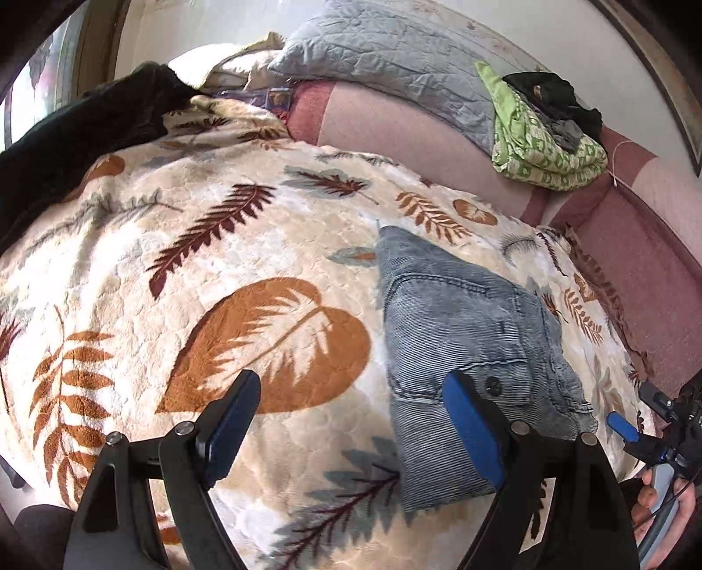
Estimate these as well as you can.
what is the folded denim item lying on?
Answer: It's lying on the leaf-patterned blanket.
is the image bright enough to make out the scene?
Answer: Yes, it's well lit, though the corners are dark.
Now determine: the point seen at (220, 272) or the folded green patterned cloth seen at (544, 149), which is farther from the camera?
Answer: folded green patterned cloth
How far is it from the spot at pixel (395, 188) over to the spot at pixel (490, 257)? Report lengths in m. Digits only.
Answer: 0.207
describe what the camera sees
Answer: A folded piece of blue denim lies on a cream blanket with brown and grey leaf prints, with gripper fingers in front, a hand holding another gripper at the right, and more bedding and cloths piled at the back.
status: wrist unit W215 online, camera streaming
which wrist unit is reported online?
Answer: W215
